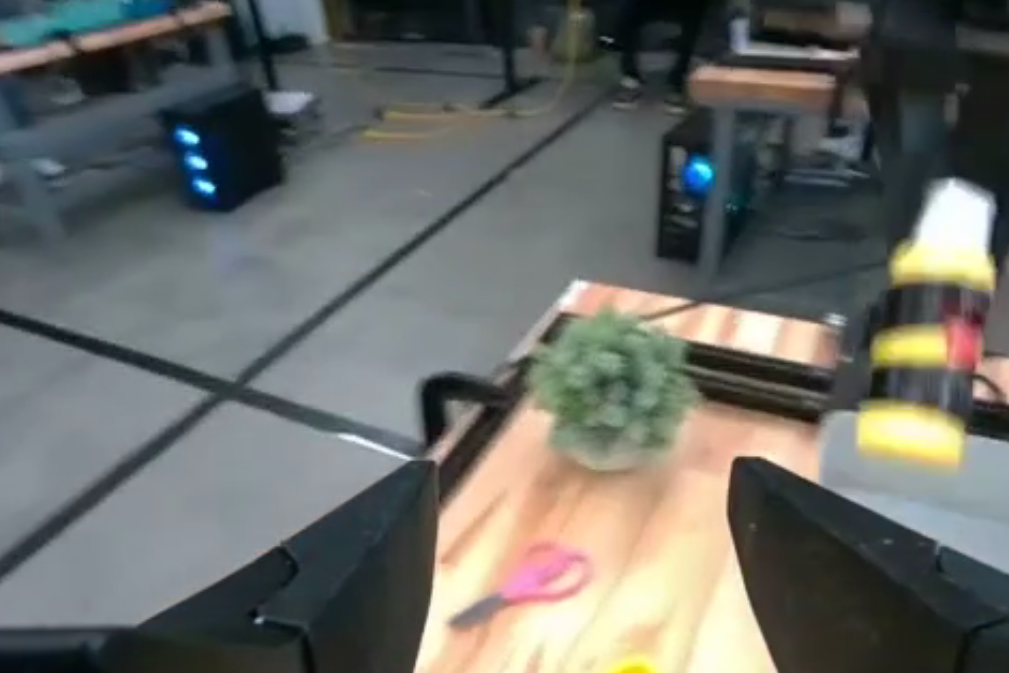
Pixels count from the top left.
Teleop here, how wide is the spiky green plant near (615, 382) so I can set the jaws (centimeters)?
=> 13.8
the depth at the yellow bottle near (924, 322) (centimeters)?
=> 23.6
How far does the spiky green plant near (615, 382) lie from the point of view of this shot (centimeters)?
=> 57.6
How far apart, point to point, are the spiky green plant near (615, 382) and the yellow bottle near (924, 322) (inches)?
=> 13.6
